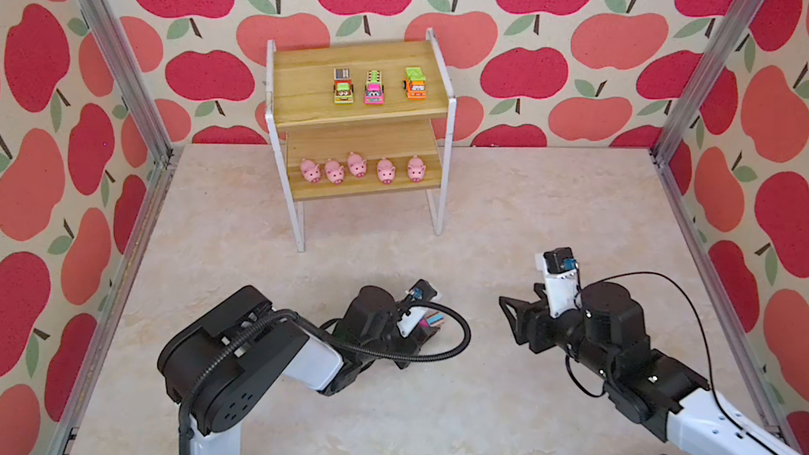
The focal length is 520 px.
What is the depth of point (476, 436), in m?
0.834
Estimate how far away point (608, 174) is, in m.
1.194
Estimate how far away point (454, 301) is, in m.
0.992
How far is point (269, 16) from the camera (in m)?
1.023
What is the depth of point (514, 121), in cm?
121.7
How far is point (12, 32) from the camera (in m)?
0.767
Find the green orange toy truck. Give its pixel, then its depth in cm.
(414, 85), 83.2 cm
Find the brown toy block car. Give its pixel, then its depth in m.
(344, 88), 0.821 m
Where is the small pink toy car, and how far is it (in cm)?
(374, 96), 82.4 cm
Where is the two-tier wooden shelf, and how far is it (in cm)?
(346, 123), 81.6 cm
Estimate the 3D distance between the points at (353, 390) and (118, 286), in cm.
54.1
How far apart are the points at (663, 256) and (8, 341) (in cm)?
114.6
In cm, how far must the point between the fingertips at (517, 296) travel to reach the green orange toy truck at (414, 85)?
37.2
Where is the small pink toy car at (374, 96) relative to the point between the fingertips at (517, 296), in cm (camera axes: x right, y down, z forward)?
-22.6, -31.6, -0.4
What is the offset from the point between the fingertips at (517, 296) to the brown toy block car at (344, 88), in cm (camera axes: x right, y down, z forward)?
-27.4, -32.7, -0.6
